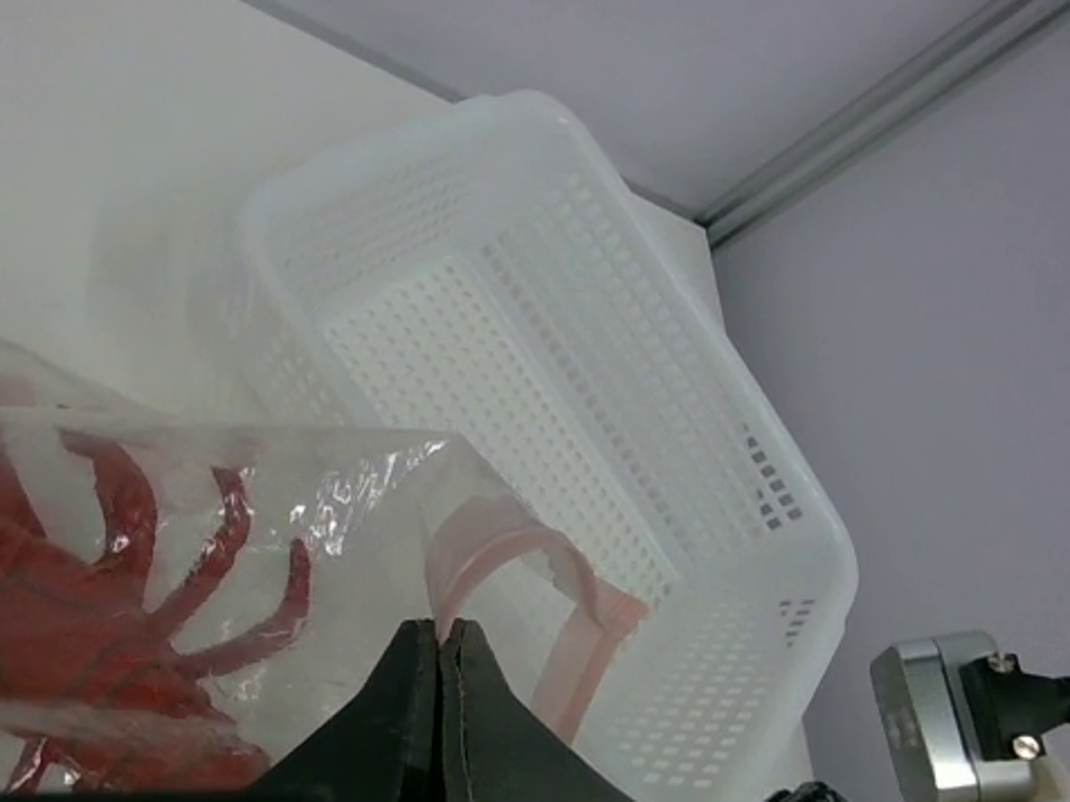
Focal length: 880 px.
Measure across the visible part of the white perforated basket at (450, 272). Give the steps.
Actual span ~ 34.7 cm
Edges: (347, 147), (764, 774)
Apparent span = sqrt((764 - 347)**2 + (774 - 147)**2) = 753 px
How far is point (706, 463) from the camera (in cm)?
54.6
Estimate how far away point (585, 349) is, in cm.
54.9
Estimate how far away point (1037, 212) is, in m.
0.576
